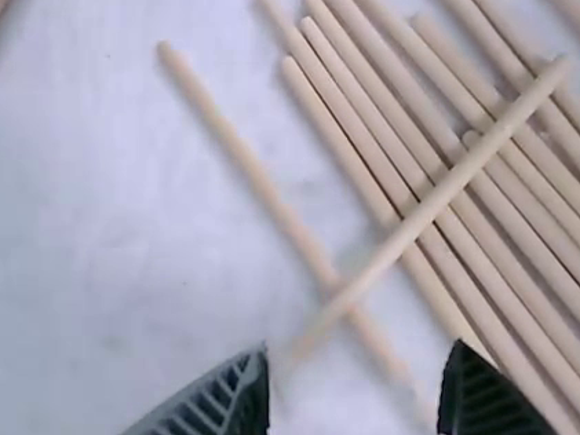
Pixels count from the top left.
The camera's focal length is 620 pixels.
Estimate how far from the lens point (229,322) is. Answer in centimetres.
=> Roughly 17.0cm.
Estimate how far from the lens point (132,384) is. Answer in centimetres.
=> Roughly 17.0cm.
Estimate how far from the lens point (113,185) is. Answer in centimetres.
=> Roughly 18.4cm.
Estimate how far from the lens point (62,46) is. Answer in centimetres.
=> Roughly 19.8cm.
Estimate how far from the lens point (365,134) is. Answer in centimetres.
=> Roughly 17.4cm.
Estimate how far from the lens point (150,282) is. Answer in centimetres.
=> Roughly 17.6cm.
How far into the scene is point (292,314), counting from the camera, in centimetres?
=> Roughly 16.8cm.
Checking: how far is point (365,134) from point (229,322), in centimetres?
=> Straight line: 6.5cm.
